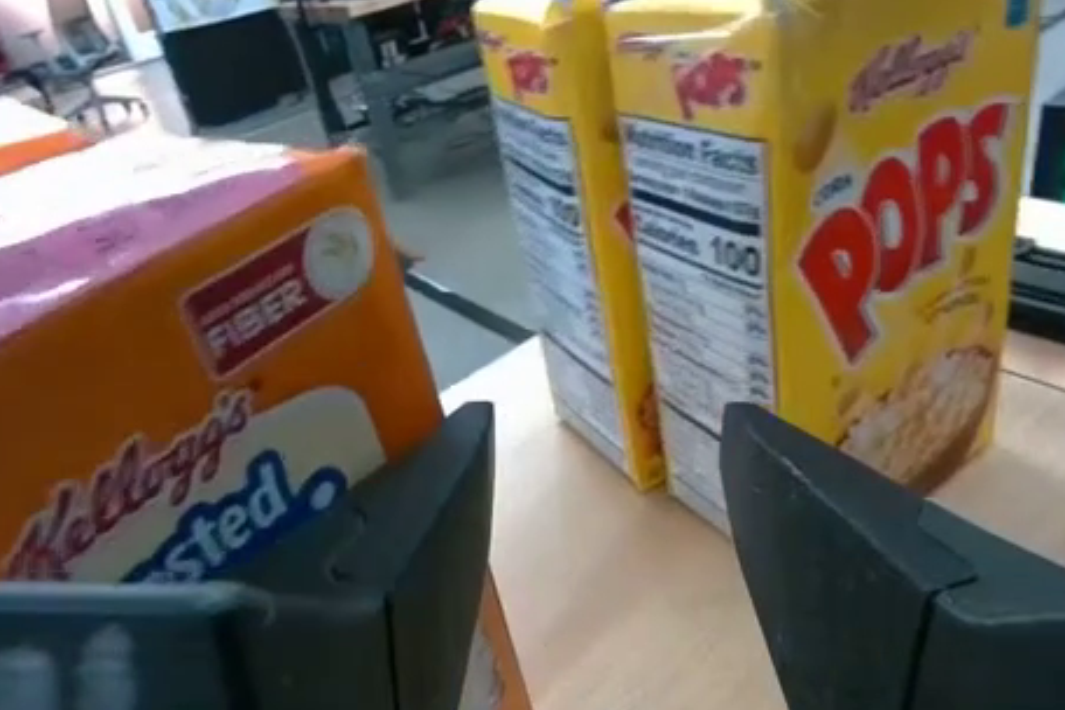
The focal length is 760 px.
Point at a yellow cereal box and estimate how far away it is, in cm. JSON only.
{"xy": [827, 40], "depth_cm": 11.5}
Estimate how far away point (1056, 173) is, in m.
1.69
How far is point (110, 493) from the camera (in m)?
0.07
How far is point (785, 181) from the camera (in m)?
0.12
